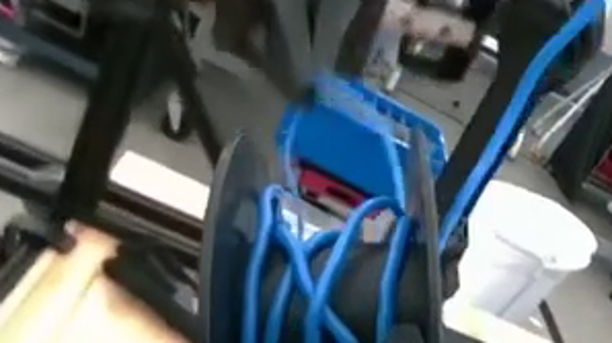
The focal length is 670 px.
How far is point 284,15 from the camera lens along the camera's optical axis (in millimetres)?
269

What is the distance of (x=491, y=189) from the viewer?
76.98 inches

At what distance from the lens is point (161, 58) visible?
0.635 metres

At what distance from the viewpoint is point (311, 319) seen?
11.7 centimetres

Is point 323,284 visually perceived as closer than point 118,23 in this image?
Yes

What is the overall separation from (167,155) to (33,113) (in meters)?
0.452

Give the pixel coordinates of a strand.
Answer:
[530,87]

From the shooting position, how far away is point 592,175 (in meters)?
4.390

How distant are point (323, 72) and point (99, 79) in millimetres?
431

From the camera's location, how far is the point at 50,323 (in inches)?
22.43

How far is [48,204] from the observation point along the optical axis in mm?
692

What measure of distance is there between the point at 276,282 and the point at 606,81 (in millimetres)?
5009

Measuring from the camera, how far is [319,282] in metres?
0.120

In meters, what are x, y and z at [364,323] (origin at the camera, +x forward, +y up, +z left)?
(0.118, -0.028, -0.011)

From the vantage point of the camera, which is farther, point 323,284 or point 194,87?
point 194,87

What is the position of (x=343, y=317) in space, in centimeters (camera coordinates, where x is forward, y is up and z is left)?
(12.0, -2.7, -0.7)

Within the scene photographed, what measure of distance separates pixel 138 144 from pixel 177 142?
6.46 inches

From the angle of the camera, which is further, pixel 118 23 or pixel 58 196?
pixel 58 196
